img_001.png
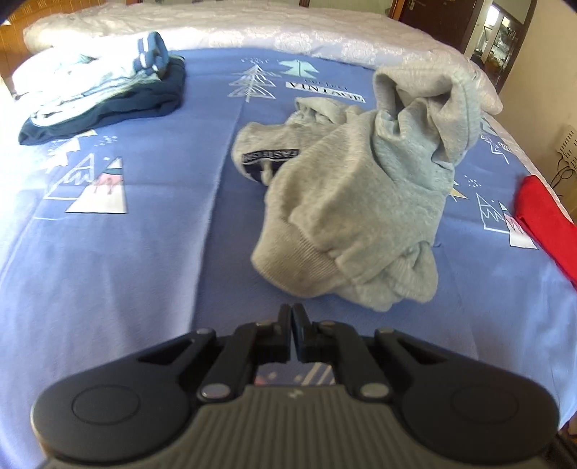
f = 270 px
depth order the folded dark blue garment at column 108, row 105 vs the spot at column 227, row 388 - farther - the folded dark blue garment at column 108, row 105
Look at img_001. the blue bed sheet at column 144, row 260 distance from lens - 21.7 centimetres
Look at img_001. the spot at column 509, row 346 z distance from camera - 21.9 centimetres
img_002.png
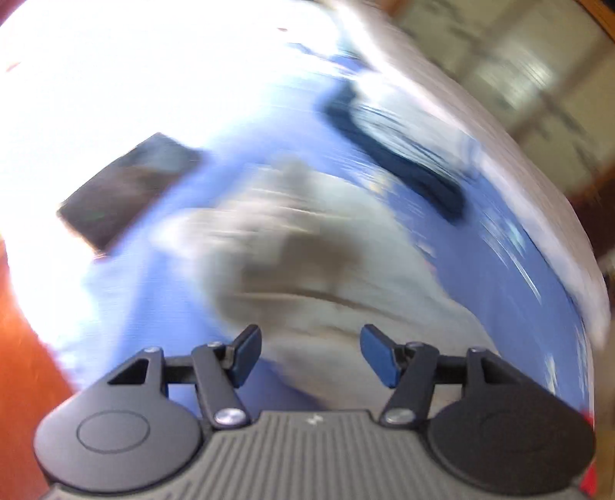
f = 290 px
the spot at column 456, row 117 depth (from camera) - 74.8 centimetres
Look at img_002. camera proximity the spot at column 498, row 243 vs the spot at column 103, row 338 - the spot at column 103, row 338
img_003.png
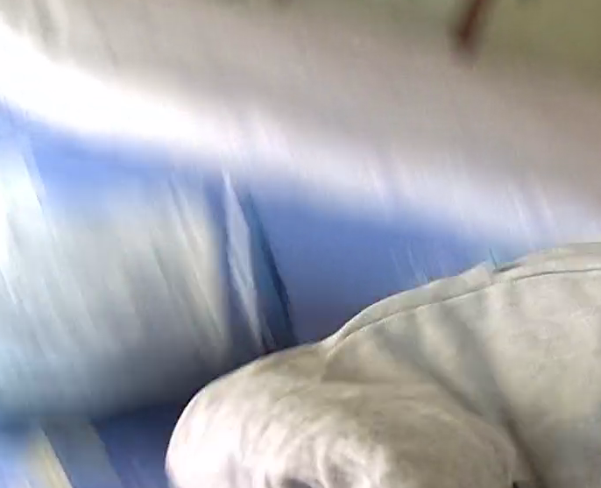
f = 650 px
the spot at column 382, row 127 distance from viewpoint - 97.0 centimetres
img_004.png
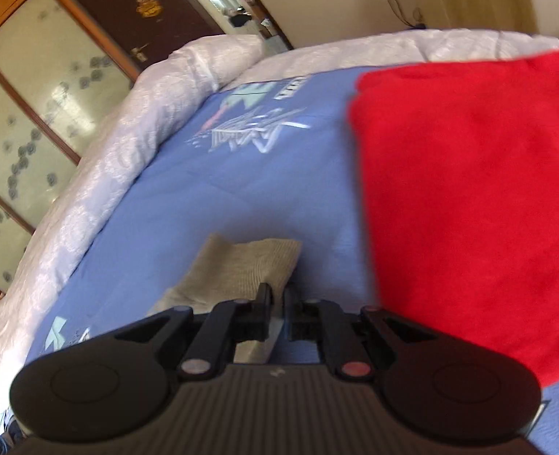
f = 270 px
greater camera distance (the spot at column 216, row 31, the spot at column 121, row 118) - the spot at column 216, row 31
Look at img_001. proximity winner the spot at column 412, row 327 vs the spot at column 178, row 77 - the spot at column 412, row 327
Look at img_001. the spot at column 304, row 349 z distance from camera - 10.0 centimetres
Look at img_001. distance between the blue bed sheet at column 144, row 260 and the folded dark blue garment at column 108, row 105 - 29.7 centimetres
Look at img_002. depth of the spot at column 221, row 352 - 9.5 centimetres
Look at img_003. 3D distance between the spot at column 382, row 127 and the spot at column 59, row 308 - 65.0 centimetres
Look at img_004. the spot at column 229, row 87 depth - 57.9 centimetres
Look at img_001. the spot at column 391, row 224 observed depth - 18.8 centimetres
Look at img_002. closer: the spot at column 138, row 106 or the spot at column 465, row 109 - the spot at column 138, row 106
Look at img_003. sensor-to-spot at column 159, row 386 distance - 44.3 centimetres
